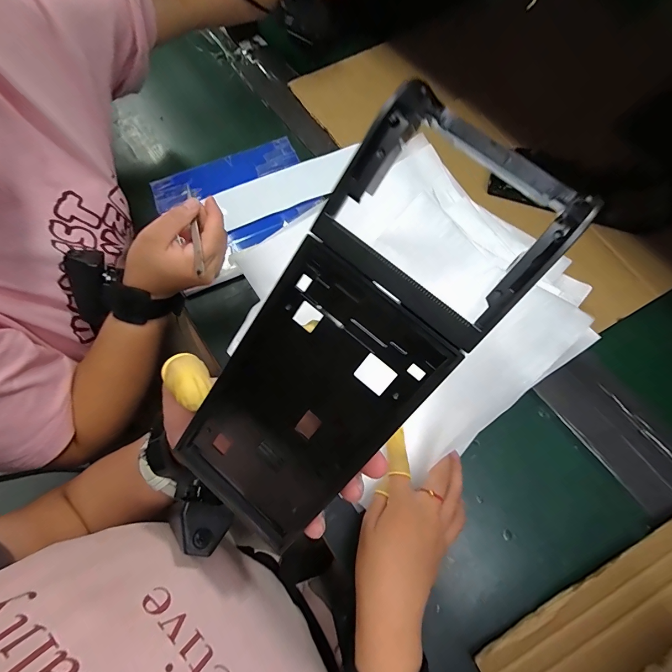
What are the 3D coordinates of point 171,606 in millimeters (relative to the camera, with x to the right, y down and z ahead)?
(-95, 157, 199)

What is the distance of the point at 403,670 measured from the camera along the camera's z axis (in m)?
0.239

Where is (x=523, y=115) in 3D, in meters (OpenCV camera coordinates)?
(0.348, -0.408, 0.636)

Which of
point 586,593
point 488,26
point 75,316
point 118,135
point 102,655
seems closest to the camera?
point 102,655

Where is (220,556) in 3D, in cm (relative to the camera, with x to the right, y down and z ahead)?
(-8.6, 16.5, 25.7)

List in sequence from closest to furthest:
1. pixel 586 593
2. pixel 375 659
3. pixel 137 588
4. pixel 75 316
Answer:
pixel 137 588 → pixel 375 659 → pixel 586 593 → pixel 75 316

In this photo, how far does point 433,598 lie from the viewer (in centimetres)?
30.8

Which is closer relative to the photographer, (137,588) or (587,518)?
(137,588)

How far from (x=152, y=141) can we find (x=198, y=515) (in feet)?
1.780

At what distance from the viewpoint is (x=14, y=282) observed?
0.303 m

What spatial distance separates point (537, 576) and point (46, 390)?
478mm

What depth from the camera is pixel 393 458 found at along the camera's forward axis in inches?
11.92

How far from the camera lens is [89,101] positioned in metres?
0.400

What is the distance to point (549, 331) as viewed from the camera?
272mm

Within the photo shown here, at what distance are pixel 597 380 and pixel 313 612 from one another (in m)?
0.392

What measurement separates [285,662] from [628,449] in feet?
1.171

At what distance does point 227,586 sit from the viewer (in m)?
0.235

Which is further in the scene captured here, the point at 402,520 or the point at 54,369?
the point at 54,369

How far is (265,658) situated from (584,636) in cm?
26.8

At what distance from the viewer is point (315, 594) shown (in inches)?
15.00

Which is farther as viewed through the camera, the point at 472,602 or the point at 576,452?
the point at 576,452

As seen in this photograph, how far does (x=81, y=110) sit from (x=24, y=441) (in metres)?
0.372

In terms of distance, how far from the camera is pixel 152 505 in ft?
0.891
